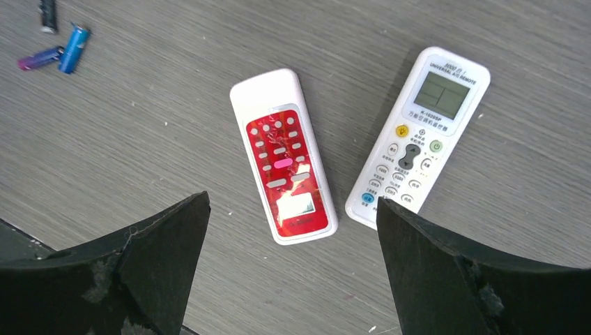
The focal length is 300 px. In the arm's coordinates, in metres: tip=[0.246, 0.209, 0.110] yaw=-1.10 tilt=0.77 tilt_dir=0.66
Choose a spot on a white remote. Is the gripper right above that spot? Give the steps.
White remote: pixel (448, 80)
Going straight down, the gripper lands at: (312, 177)
Error right in the picture ≈ 0.091 m
Error up in the picture ≈ 0.068 m
Picture right, in the arm's axes = (cos(yaw), sin(yaw)) = (cos(-1.10), sin(-1.10)) = (0.454, -0.891)
Picture up, in the arm's axes = (-sin(yaw), cos(yaw)) = (0.891, 0.454)
Move = error right × picture right + error up × picture up = 0.091 × (0.454, -0.891) + 0.068 × (0.891, 0.454) = (0.102, -0.050) m
New position = tip + move = (0.246, 0.209) + (0.102, -0.050) = (0.348, 0.159) m
Distance to move = √(0.102² + (-0.050)²) = 0.114 m
Lined up (within 0.02 m)? 0.114 ≥ 0.02, so no
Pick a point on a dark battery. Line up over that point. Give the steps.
Dark battery: pixel (46, 20)
Going straight down, the gripper lands at: (312, 177)
Error right in the picture ≈ -0.229 m
Error up in the picture ≈ 0.128 m
Picture right, in the arm's axes = (cos(yaw), sin(yaw)) = (cos(-1.10), sin(-1.10)) = (0.454, -0.891)
Picture up, in the arm's axes = (-sin(yaw), cos(yaw)) = (0.891, 0.454)
Move = error right × picture right + error up × picture up = -0.229 × (0.454, -0.891) + 0.128 × (0.891, 0.454) = (0.010, 0.262) m
New position = tip + move = (0.246, 0.209) + (0.010, 0.262) = (0.256, 0.471) m
Distance to move = √(0.010² + 0.262²) = 0.262 m
Lined up before the move (within 0.02 m)? 0.262 ≥ 0.02, so no
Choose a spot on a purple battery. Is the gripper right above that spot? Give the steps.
Purple battery: pixel (29, 63)
Going straight down, the gripper lands at: (312, 177)
Error right in the picture ≈ -0.250 m
Error up in the picture ≈ 0.093 m
Picture right, in the arm's axes = (cos(yaw), sin(yaw)) = (cos(-1.10), sin(-1.10)) = (0.454, -0.891)
Picture up, in the arm's axes = (-sin(yaw), cos(yaw)) = (0.891, 0.454)
Move = error right × picture right + error up × picture up = -0.250 × (0.454, -0.891) + 0.093 × (0.891, 0.454) = (-0.031, 0.265) m
New position = tip + move = (0.246, 0.209) + (-0.031, 0.265) = (0.215, 0.474) m
Distance to move = √((-0.031)² + 0.265²) = 0.267 m
Lined up (within 0.02 m)? 0.267 ≥ 0.02, so no
